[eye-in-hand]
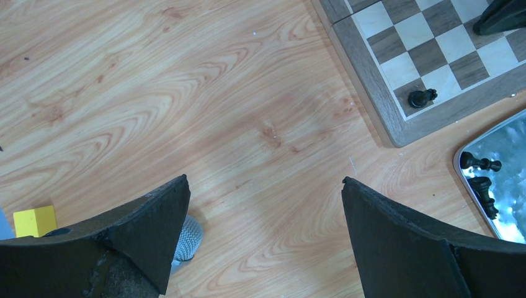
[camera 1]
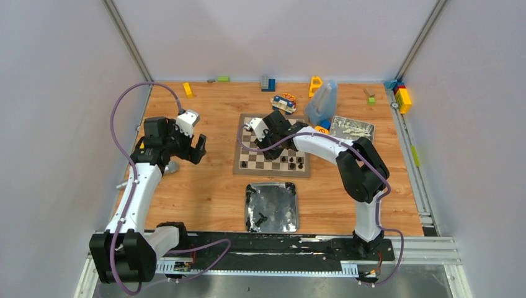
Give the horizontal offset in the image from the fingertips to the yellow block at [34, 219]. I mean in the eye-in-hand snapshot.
Left: 25.2 cm
